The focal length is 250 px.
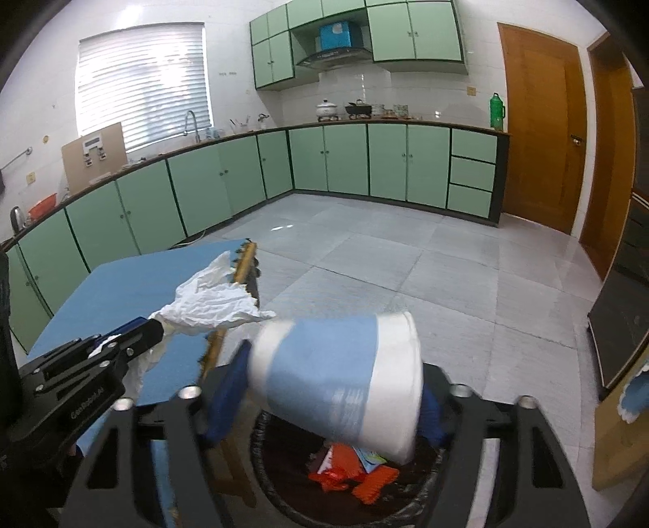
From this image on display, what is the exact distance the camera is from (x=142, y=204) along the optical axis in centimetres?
139.9

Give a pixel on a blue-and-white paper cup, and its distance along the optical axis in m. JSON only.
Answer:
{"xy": [337, 370], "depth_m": 0.087}

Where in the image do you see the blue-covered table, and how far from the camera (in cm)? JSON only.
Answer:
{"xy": [134, 284], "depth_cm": 42.3}

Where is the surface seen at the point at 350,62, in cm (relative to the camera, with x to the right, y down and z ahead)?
(26.0, -227.8, 192.4)

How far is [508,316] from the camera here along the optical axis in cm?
92.3

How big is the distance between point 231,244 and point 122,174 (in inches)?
59.56

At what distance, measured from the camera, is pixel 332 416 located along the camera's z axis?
0.080 meters

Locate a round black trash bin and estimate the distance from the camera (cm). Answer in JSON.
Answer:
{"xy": [284, 479], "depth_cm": 32.1}

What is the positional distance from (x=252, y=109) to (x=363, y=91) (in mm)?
1323

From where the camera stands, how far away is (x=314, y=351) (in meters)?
0.095

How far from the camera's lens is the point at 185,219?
174.7 centimetres

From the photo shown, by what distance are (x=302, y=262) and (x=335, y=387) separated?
1381mm

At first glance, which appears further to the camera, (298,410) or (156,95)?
(156,95)

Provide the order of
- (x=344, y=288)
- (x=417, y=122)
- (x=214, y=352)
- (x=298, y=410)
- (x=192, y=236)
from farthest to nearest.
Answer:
1. (x=192, y=236)
2. (x=417, y=122)
3. (x=344, y=288)
4. (x=214, y=352)
5. (x=298, y=410)

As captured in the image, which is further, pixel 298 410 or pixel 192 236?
pixel 192 236

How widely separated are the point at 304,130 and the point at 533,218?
2.519 metres

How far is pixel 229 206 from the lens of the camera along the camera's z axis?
2.074 metres

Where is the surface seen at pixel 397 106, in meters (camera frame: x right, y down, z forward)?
(0.618, -1.459, 1.719)

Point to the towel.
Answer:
(211,303)

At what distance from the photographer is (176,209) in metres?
1.653

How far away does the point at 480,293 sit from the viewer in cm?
107.5
